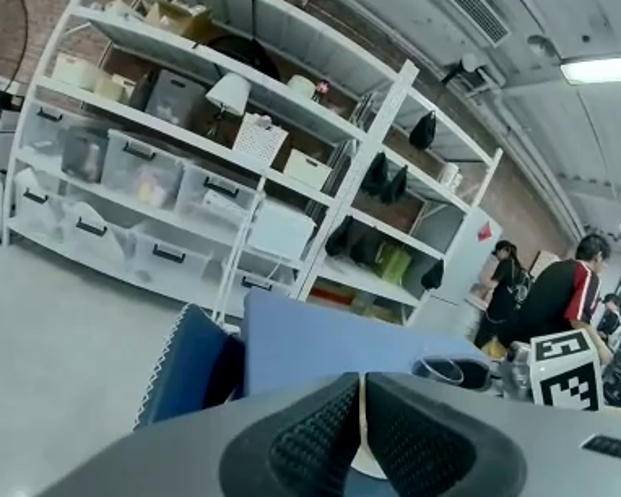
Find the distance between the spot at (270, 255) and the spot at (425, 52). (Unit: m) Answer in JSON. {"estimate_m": 2.073}
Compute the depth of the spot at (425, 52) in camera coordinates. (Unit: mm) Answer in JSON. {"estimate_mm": 1610}
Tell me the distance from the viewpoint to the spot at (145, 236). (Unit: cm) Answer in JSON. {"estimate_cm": 118.7}
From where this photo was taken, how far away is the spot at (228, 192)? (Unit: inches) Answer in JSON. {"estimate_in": 45.9}
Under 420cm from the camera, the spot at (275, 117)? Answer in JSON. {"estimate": true}
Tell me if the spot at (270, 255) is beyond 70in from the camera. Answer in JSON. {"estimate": false}
